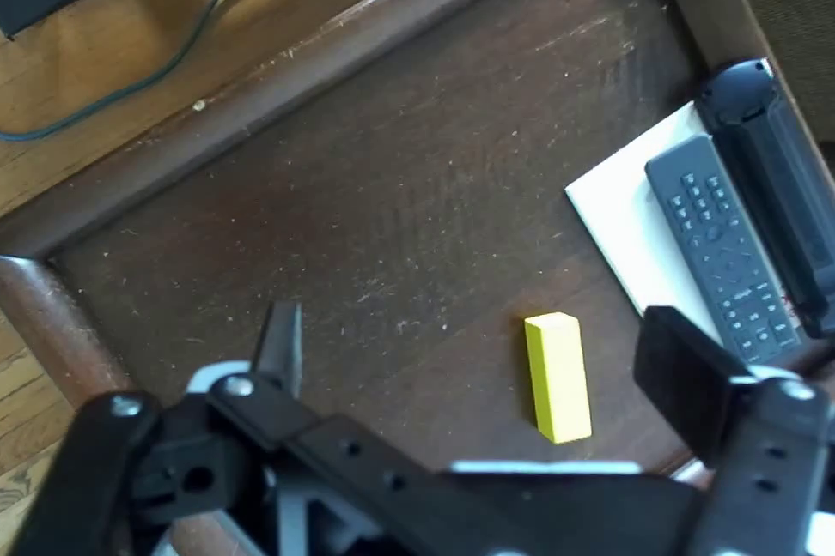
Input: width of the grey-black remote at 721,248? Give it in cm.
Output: Best guess: 4.9 centimeters.
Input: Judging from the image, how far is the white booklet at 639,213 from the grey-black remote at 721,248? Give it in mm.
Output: roughly 56 millimeters
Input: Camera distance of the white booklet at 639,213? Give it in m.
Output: Somewhere near 0.442 meters.
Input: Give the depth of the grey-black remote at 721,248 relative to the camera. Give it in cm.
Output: Roughly 42.6 centimeters from the viewpoint.
